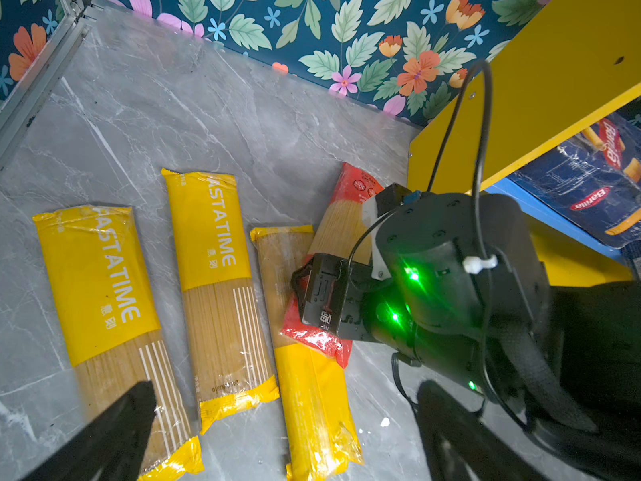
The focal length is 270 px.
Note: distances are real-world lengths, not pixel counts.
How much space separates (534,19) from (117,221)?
0.56 metres

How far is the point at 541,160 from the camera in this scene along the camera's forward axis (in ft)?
1.12

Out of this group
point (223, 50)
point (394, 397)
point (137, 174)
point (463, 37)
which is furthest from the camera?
point (463, 37)

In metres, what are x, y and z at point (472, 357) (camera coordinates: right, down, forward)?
(0.085, 0.063, 0.164)

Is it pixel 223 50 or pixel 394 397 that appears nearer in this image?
pixel 394 397

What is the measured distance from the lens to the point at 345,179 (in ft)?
1.38

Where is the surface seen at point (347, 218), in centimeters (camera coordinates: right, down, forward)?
(3.6, -2.9, 38.7)

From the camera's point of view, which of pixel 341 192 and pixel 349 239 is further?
pixel 341 192

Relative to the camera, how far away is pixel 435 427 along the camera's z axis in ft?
0.29

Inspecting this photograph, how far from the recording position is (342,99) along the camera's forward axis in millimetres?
545

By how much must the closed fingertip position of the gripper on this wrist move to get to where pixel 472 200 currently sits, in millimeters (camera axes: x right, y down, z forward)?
(86, -70, 49)

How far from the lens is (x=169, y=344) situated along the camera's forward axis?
10.65 inches

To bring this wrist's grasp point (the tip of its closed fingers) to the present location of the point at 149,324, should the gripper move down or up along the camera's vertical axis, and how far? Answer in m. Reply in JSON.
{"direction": "down", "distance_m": 0.025}

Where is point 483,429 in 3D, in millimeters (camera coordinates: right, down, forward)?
(42, 46, 75)

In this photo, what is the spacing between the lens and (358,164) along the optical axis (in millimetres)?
494

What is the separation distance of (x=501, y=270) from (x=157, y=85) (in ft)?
1.54

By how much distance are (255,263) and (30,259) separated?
0.24m

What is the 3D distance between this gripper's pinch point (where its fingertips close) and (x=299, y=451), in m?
0.23

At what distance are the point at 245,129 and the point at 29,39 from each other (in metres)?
0.34

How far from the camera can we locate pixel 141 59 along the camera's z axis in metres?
0.38

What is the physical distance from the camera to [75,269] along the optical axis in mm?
231

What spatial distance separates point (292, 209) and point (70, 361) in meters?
0.30

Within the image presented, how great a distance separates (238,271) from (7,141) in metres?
0.32

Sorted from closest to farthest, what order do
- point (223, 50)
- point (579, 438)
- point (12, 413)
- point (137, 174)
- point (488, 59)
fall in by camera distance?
point (579, 438)
point (12, 413)
point (137, 174)
point (223, 50)
point (488, 59)

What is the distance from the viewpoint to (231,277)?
0.29 metres

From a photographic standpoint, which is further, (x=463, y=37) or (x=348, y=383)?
(x=463, y=37)

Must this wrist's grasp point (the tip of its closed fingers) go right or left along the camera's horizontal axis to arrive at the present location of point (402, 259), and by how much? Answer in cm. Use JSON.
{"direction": "right", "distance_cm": 5.6}
